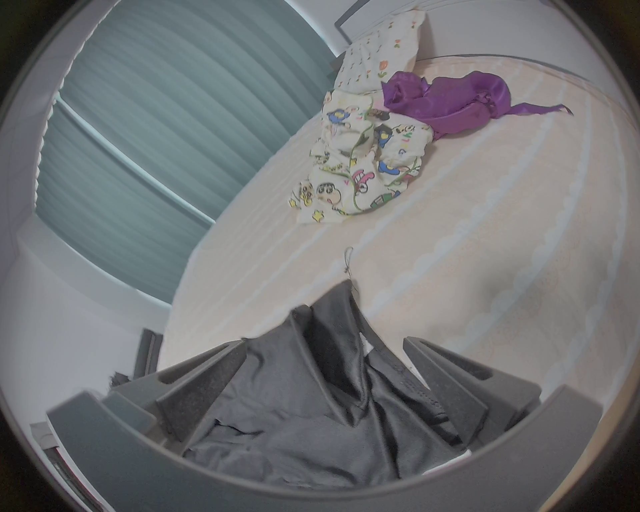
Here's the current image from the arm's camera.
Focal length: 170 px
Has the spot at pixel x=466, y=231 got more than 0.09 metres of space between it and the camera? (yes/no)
yes
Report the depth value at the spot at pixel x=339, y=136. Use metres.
Looks like 0.249 metres.
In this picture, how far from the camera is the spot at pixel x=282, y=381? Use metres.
The depth is 0.168 metres.
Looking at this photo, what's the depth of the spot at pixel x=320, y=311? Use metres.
It's about 0.195 metres away.
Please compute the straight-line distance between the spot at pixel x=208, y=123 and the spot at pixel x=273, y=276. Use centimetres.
Estimated: 147.7 centimetres.
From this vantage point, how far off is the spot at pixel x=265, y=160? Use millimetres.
Looks like 1331 millimetres.
